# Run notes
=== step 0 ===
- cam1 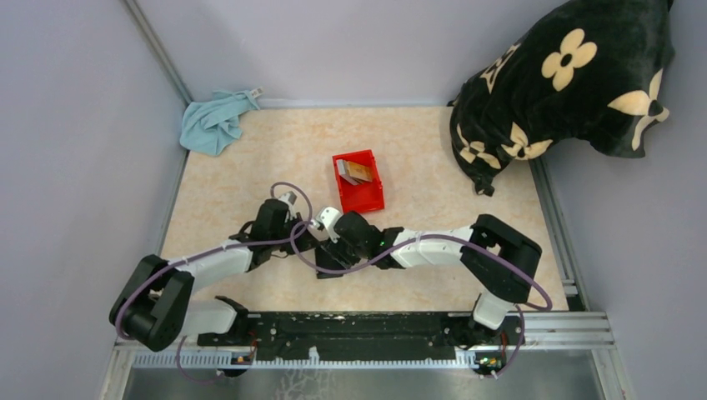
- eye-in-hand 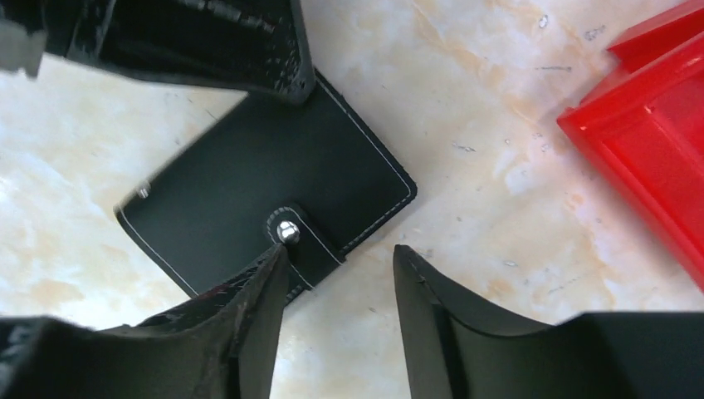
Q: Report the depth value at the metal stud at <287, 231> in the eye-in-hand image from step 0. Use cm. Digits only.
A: 16.0
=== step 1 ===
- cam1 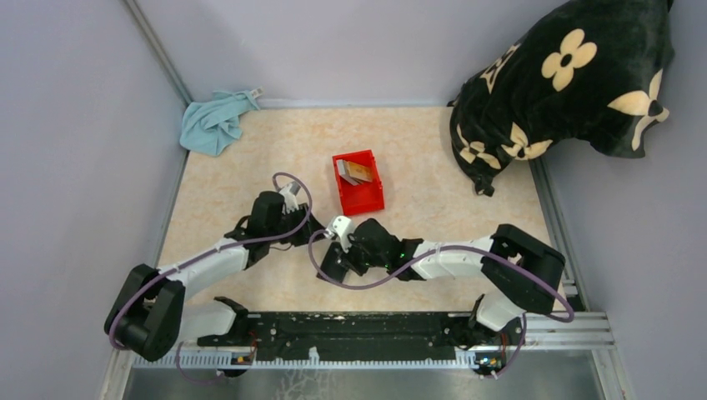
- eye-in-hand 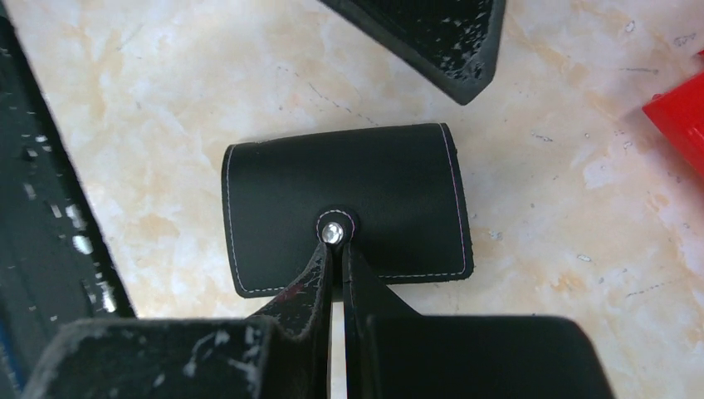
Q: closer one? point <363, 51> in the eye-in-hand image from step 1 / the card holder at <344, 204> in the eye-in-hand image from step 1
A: card holder at <344, 204> in the eye-in-hand image from step 1
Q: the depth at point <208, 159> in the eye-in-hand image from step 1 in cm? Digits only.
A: 19.1
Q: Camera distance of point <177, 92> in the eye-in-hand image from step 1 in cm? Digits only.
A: 19.4
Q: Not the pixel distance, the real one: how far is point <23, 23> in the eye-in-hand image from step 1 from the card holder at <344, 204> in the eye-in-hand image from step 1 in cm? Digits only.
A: 21.7
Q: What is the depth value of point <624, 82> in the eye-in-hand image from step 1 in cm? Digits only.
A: 17.4
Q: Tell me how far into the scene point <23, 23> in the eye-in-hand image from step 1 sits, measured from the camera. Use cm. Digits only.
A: 20.3
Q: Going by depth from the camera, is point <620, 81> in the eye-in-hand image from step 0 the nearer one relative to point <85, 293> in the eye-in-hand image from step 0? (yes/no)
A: yes
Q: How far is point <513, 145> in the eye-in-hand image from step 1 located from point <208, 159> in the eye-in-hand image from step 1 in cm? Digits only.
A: 15.7
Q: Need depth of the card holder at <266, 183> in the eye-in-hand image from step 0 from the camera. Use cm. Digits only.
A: 15.8
